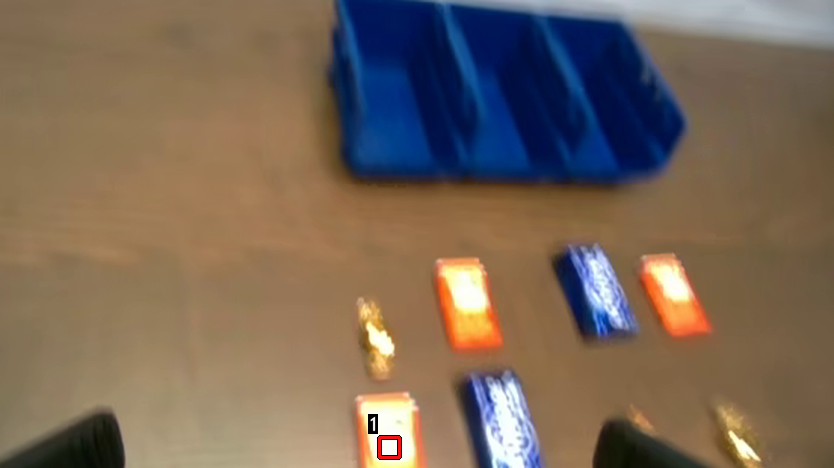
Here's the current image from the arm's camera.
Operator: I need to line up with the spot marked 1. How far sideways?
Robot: 0.016 meters to the right
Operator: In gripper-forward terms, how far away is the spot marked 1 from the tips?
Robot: 0.158 meters
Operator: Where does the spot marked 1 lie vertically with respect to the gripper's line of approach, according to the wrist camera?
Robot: 0.171 meters down
